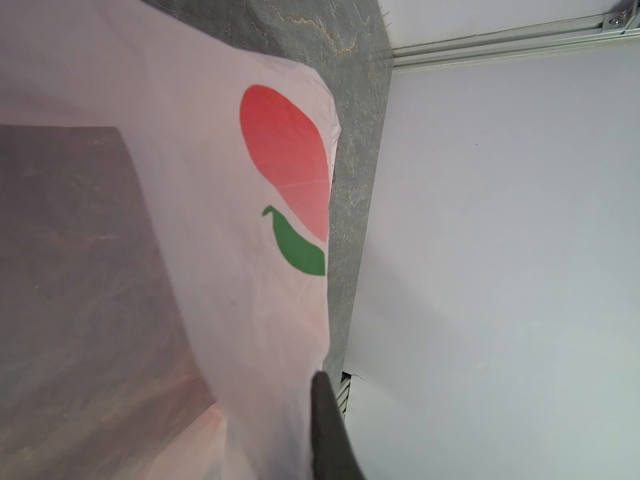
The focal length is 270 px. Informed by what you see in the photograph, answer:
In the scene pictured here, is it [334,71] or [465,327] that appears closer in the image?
[334,71]

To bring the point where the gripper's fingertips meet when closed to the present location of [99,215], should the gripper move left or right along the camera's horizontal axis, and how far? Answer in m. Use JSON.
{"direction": "left", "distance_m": 0.113}

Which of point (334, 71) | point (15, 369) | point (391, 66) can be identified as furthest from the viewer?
point (391, 66)

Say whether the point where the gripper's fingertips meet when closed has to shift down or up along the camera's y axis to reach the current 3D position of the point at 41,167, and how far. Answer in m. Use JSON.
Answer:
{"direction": "up", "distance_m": 0.081}

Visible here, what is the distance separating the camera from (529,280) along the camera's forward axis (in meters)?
0.53

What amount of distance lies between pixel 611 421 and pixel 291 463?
0.69 metres

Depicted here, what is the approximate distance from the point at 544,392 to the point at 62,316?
70.3 centimetres

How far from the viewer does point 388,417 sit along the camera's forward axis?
63.2cm

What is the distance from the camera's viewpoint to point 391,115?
620 millimetres

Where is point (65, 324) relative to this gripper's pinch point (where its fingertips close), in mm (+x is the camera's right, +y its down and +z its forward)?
(-125, -9, 35)

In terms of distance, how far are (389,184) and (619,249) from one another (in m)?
0.39

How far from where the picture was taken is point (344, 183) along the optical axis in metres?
0.45

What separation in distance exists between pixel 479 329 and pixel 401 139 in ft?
1.32

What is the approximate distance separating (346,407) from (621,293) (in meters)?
0.56

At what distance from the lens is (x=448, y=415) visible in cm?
58.3

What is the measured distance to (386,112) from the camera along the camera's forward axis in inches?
24.63

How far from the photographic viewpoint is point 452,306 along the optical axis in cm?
57.9

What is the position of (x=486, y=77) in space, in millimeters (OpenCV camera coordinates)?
(329, -304, 557)

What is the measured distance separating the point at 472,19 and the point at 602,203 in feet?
1.25

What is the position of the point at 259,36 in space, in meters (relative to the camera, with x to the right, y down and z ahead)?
(-0.052, -0.163, 0.226)

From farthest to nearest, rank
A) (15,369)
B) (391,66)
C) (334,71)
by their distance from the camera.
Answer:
(391,66) > (334,71) > (15,369)

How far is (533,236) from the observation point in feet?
1.74

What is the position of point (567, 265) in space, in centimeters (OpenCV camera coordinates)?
(43.9, 4.2, 51.1)

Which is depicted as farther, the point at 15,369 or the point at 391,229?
the point at 391,229

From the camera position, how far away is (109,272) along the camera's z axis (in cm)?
14.4

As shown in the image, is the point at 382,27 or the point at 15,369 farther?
the point at 382,27

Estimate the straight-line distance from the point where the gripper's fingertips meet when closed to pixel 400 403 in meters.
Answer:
0.63
